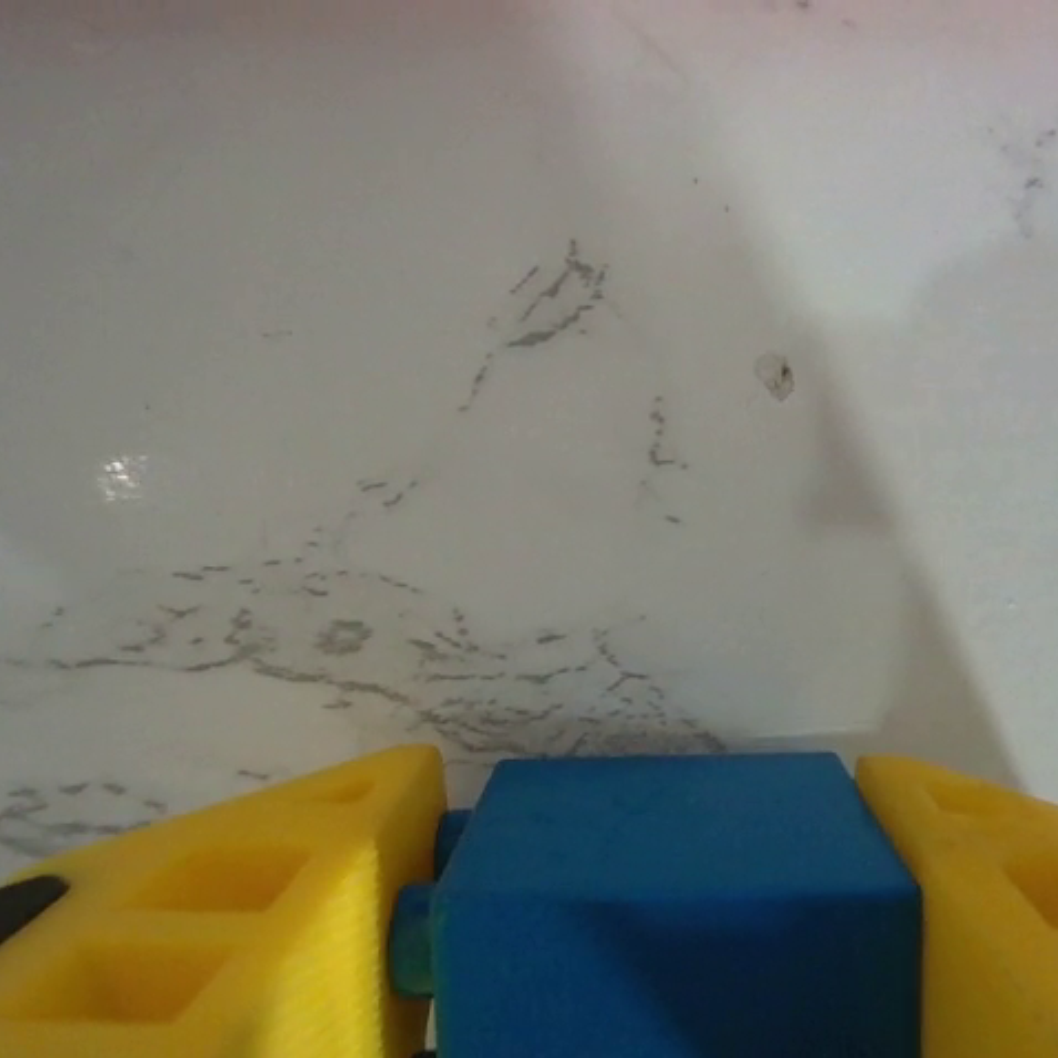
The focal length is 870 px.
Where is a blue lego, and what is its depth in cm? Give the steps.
Pixel: (669, 919)
Edge pixels: (430, 907), (919, 907)
Span in the image = 919 − 430 = 489 px
True span ≈ 4.0 cm
Depth = focal length × true span / span in the image = 870 × 4.0 / 489 = 7.1 cm
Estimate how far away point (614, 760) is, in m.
0.10
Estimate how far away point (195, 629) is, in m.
0.10
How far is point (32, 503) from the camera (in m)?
0.09
